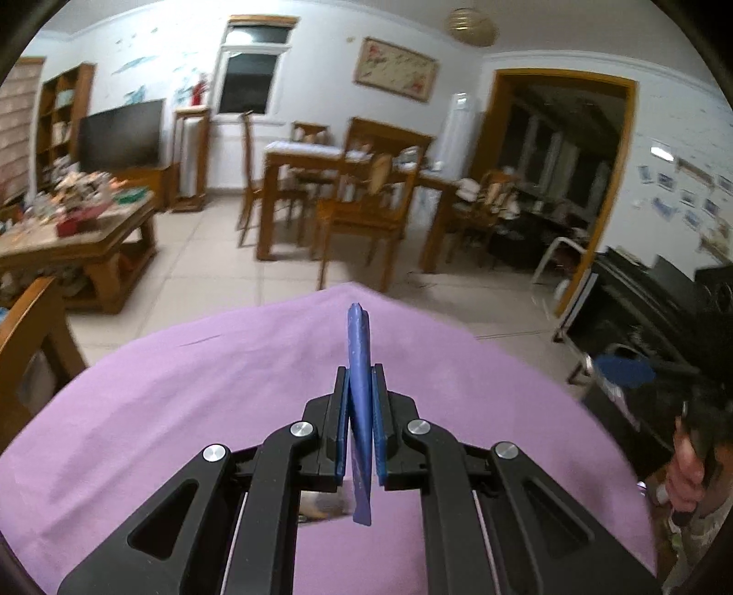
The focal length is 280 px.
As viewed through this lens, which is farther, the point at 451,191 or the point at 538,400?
the point at 451,191

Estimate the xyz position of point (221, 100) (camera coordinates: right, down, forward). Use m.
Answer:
(-1.604, -2.413, 2.343)

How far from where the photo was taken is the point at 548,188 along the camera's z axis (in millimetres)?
4158

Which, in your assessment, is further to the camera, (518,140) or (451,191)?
(518,140)

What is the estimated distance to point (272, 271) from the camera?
1824mm

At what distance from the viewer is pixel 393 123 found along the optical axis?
3.029 meters

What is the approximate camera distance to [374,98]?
2.774 m

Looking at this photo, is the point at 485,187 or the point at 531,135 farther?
the point at 531,135

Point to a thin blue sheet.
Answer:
[358, 362]

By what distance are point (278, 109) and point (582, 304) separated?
365.2 centimetres

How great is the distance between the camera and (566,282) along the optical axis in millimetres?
2518

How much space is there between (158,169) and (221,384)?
307.3 centimetres

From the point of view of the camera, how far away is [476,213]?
276.3 centimetres

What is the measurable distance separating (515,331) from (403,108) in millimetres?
2974

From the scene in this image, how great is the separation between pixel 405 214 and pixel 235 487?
5.345 feet

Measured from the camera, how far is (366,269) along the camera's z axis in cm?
213.1

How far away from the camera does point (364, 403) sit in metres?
0.106

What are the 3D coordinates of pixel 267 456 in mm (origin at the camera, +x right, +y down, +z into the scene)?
(-27, 43, 71)
